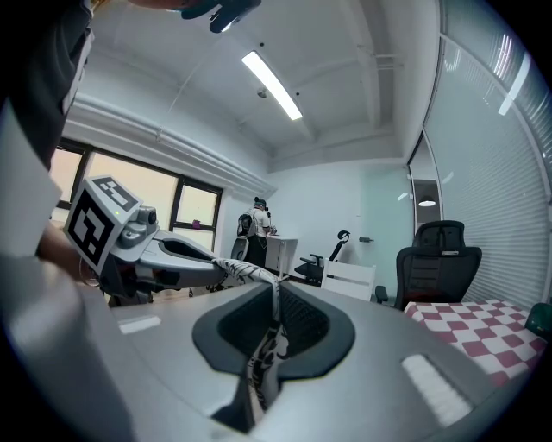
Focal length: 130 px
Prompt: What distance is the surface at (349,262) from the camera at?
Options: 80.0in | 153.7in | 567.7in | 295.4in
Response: 80.0in

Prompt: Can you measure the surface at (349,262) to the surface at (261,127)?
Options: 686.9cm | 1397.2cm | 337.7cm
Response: 337.7cm

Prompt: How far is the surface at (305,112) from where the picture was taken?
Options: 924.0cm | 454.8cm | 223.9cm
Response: 223.9cm

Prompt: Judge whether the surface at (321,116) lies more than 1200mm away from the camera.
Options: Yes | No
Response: Yes

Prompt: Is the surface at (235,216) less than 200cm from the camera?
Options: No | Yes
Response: No

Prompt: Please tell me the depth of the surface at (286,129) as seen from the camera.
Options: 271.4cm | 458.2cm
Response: 271.4cm

